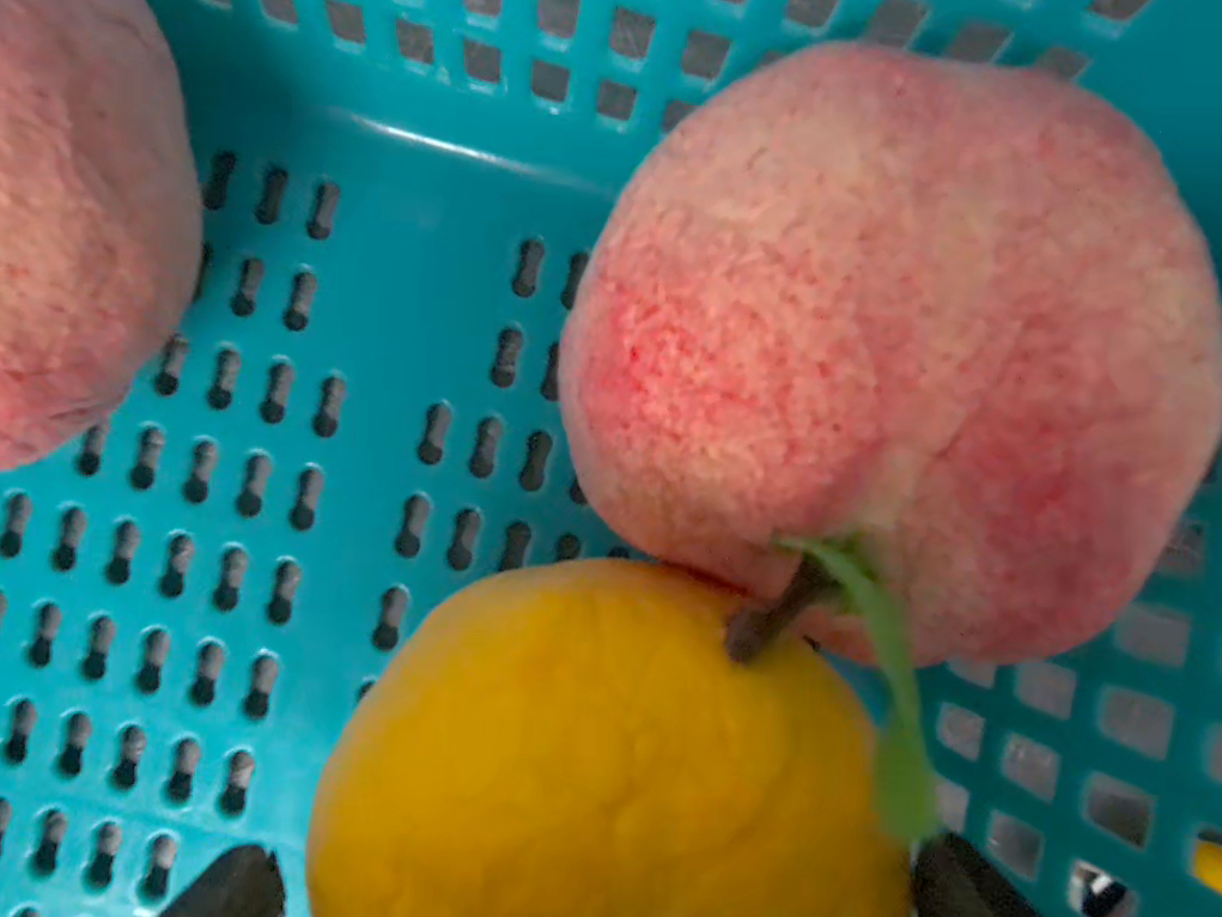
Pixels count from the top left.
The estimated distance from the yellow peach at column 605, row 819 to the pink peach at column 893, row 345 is 5 cm.
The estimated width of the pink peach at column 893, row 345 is 7 cm.
